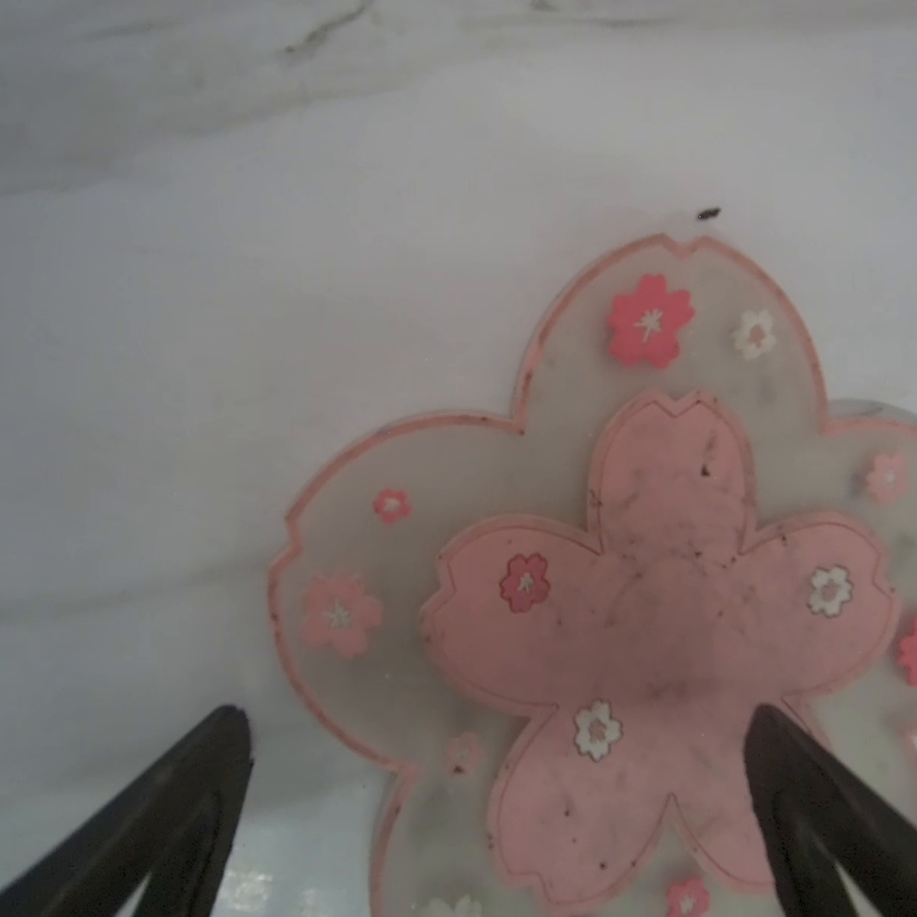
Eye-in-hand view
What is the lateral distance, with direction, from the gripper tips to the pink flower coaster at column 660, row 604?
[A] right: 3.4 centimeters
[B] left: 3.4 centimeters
[A]
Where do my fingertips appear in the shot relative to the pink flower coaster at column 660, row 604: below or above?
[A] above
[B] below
[B]
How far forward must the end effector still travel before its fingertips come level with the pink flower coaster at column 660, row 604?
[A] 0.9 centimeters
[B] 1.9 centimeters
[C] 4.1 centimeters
[B]
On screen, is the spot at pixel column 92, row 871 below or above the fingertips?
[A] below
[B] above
[A]
